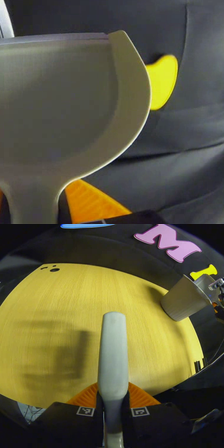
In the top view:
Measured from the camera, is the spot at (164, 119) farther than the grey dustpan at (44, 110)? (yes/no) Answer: yes
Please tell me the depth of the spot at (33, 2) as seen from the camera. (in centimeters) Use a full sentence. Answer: Relative to the camera, the spot at (33, 2) sits at a depth of 30.4 cm.
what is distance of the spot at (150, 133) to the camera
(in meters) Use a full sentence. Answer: The spot at (150, 133) appears at a camera distance of 0.595 m.
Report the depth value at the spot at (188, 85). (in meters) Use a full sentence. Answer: From the viewpoint of this photo, the spot at (188, 85) is 0.499 m away.
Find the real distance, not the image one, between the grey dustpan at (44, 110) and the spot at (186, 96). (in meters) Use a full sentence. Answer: The spot at (186, 96) lies at a distance from the grey dustpan at (44, 110) of about 0.466 m.
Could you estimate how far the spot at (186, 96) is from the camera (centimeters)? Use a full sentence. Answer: In this image, the depth of the spot at (186, 96) is roughly 52.4 cm.
